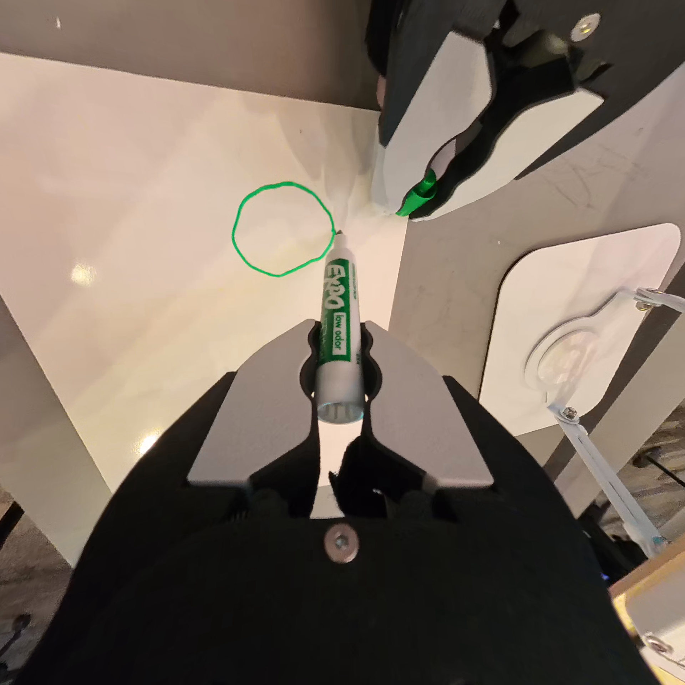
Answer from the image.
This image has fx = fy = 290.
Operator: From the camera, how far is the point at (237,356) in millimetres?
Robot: 207 millimetres
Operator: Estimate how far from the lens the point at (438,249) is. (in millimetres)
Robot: 201 millimetres
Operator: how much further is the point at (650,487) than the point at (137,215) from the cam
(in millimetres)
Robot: 2605 millimetres
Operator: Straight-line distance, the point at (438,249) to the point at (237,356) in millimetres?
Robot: 162 millimetres
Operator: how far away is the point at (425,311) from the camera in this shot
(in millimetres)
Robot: 226 millimetres
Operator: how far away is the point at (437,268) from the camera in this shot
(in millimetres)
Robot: 209 millimetres
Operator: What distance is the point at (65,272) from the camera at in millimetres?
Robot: 156 millimetres
